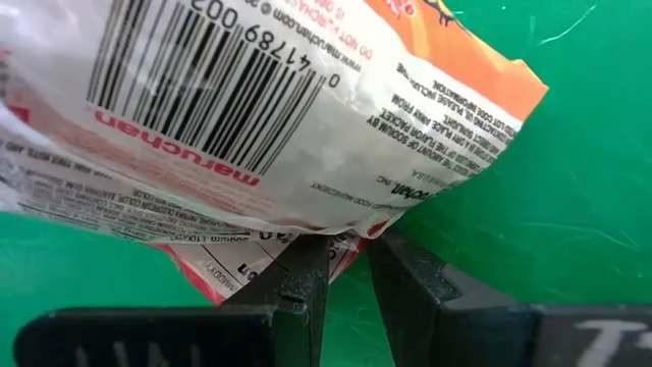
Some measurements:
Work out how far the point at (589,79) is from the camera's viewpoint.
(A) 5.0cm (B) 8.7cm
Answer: B
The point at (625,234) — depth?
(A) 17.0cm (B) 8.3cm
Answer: B
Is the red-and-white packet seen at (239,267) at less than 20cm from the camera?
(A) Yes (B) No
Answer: A
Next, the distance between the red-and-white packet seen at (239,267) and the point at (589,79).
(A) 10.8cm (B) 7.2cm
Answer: A
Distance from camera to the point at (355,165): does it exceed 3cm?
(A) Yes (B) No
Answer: A
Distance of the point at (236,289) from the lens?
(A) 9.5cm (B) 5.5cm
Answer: A
